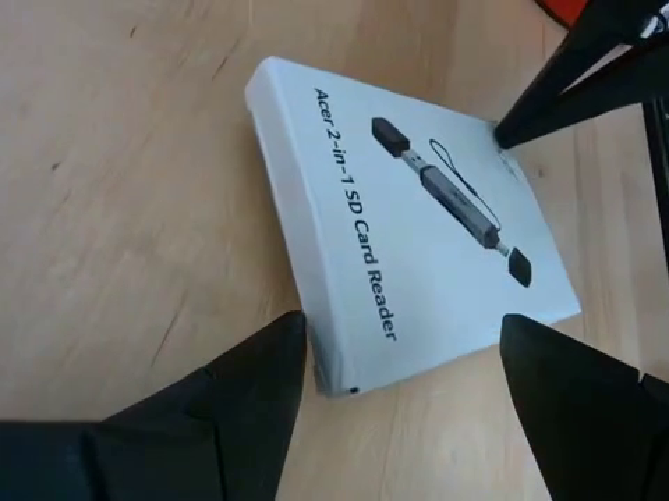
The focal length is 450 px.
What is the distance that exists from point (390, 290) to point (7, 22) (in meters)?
0.115

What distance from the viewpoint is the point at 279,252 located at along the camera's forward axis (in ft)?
0.429

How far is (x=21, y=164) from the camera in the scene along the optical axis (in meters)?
0.103

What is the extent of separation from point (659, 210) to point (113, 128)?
1.087 ft

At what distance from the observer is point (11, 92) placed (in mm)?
107

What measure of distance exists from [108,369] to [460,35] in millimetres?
218

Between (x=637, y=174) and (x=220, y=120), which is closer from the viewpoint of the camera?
(x=220, y=120)

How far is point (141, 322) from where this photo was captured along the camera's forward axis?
0.105m

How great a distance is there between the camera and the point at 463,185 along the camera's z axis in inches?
6.13

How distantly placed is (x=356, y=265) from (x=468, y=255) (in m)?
0.049

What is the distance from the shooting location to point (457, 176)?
155 millimetres

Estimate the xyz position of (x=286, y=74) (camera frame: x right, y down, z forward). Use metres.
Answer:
(-0.013, -0.047, 0.120)

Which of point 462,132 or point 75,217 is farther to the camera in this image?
point 462,132

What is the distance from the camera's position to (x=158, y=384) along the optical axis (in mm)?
103

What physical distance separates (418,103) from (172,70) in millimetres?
80

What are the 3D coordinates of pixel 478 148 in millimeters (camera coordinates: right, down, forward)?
(56, -39, 172)

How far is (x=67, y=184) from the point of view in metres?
0.107

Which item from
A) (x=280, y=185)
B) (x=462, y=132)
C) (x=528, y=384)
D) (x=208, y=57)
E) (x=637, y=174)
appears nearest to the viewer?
(x=528, y=384)

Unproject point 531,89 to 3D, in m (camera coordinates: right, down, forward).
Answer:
(0.076, -0.062, 0.171)

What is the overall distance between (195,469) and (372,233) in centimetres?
7.8

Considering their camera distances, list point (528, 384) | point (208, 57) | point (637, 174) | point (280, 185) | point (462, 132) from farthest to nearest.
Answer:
point (637, 174)
point (462, 132)
point (208, 57)
point (280, 185)
point (528, 384)

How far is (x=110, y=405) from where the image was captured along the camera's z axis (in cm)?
9.7

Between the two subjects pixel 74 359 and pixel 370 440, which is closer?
pixel 74 359
